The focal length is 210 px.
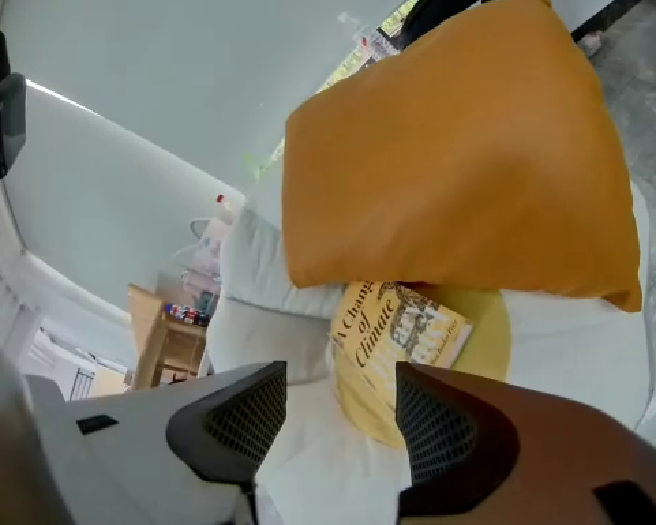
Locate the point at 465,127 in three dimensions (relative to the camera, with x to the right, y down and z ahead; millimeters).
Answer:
(121, -121, 142)

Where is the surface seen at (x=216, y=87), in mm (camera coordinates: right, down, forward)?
(-425, -640, 586)

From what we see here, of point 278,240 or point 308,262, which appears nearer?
point 308,262

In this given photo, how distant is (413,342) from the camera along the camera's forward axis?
261 millimetres

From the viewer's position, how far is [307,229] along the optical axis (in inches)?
14.11

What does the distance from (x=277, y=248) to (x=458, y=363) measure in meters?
0.44

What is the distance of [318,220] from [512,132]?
10.76 inches

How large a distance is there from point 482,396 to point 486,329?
23.2cm

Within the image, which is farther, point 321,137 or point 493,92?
point 321,137

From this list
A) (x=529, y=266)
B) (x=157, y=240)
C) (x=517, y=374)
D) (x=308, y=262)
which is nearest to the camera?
(x=529, y=266)

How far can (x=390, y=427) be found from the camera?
0.26 meters

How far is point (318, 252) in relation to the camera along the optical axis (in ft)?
1.14

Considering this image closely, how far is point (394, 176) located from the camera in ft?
0.69

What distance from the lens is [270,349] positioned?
45.6 centimetres

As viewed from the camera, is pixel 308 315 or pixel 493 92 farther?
pixel 308 315

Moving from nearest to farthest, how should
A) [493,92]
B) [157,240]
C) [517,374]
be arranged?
[493,92] < [517,374] < [157,240]

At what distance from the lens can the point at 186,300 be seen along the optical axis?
1.50 meters

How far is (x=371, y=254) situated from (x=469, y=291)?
146mm

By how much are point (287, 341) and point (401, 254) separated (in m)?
0.36

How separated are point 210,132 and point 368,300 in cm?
87.1

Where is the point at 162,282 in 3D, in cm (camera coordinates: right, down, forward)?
(-124.2, 15.5, 135.0)

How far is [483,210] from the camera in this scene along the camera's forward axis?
14.9cm

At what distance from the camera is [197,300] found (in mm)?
1211
